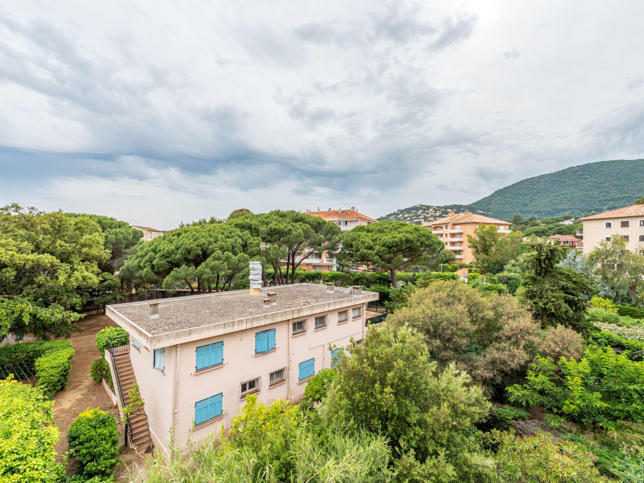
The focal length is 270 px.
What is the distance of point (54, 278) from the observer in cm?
1590

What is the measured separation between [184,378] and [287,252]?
56.4ft

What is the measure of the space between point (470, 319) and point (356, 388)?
8.89 metres

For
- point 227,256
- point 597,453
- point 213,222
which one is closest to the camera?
point 597,453

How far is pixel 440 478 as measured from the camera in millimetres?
5762

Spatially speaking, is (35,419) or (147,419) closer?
(35,419)

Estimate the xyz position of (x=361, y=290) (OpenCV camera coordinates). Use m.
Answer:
(2.51, 3.11, 17.28)

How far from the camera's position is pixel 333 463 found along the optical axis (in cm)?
480

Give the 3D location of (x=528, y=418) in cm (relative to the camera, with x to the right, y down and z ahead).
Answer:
(903, 774, 1180)

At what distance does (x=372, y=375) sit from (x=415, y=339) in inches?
62.7

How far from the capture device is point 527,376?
39.2ft

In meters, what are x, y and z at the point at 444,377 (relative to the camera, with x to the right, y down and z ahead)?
(3.46, 3.85, 7.63)

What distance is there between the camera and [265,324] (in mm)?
11656

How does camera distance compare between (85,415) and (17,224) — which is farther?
(17,224)

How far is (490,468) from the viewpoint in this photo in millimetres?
6289

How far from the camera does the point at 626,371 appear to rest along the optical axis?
10.4m

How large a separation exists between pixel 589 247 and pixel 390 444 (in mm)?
52551

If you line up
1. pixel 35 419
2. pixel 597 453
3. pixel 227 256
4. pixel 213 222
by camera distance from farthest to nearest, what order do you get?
pixel 213 222, pixel 227 256, pixel 597 453, pixel 35 419

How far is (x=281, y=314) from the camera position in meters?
12.2

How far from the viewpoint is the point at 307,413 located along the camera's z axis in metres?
8.83

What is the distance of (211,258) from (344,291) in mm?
9693

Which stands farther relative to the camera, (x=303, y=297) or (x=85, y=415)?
(x=303, y=297)

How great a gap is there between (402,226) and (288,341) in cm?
2173
